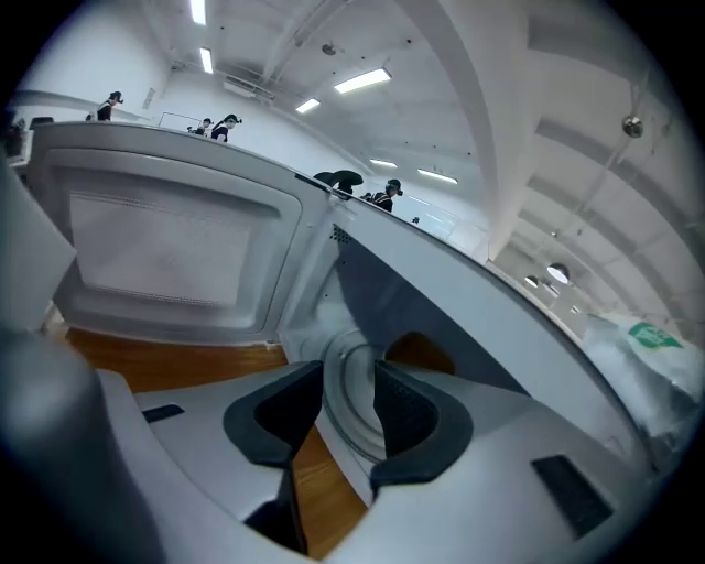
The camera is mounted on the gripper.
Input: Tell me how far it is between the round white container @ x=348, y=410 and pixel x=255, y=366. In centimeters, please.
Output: 14.5 centimeters
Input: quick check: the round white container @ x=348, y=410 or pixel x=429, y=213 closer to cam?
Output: the round white container @ x=348, y=410
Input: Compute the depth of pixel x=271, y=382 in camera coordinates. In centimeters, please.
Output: 6.5 centimeters
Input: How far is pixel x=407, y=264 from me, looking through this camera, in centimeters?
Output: 10.6 centimeters
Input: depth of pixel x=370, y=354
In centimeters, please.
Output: 28.8 centimeters
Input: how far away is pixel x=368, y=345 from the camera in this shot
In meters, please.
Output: 0.306 meters
